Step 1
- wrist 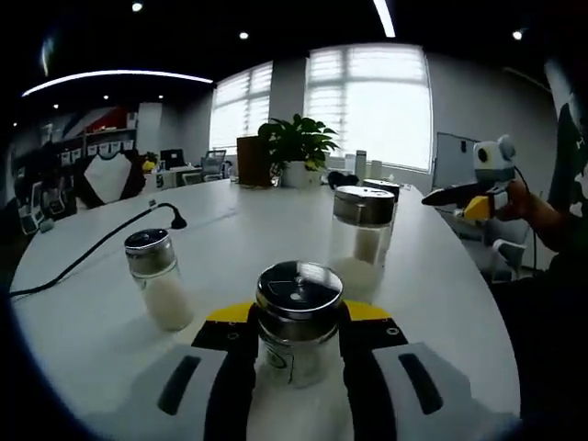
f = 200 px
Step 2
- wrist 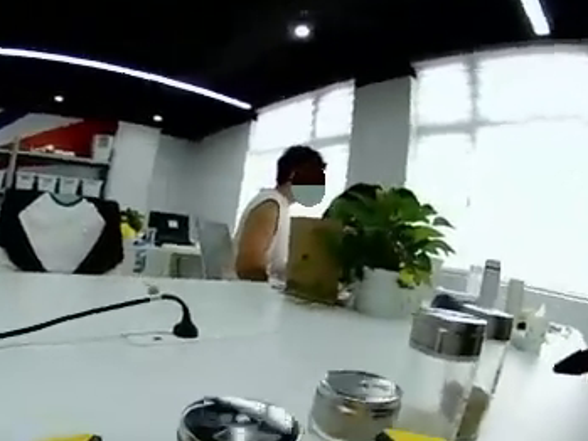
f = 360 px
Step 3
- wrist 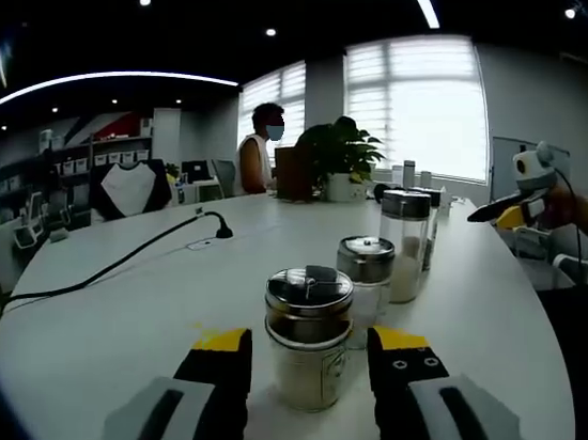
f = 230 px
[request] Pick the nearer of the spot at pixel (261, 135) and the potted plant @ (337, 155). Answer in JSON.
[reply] {"estimate": "potted plant @ (337, 155)"}
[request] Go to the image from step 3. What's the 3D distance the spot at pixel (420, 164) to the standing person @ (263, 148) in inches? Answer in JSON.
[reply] {"estimate_in": 66}
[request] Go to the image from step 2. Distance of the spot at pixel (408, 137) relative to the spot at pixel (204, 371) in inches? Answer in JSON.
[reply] {"estimate_in": 109}
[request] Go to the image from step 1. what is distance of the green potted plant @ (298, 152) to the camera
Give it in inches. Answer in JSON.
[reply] {"estimate_in": 34}
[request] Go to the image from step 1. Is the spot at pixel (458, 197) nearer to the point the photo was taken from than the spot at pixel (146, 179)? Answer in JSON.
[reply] {"estimate": true}
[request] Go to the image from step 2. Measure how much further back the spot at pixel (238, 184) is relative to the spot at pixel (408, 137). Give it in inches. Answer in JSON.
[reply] {"estimate_in": 67}
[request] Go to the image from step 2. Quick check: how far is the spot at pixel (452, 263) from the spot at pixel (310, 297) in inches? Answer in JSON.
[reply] {"estimate_in": 68}
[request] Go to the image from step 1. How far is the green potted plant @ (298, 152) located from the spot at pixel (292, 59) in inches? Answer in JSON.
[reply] {"estimate_in": 100}
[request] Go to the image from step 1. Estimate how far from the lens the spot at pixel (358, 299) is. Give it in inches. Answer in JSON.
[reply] {"estimate_in": 7}
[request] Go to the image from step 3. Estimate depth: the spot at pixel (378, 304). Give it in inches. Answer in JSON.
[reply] {"estimate_in": 6}
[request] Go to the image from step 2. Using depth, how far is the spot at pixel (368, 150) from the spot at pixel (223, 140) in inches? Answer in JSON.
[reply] {"estimate_in": 100}
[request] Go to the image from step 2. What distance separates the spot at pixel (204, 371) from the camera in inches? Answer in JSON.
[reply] {"estimate_in": 14}
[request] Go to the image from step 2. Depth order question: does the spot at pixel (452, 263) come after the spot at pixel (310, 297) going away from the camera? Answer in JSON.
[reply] {"estimate": true}
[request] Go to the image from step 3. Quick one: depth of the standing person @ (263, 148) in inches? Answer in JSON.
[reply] {"estimate_in": 57}
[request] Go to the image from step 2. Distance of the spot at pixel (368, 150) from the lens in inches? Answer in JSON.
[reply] {"estimate_in": 120}
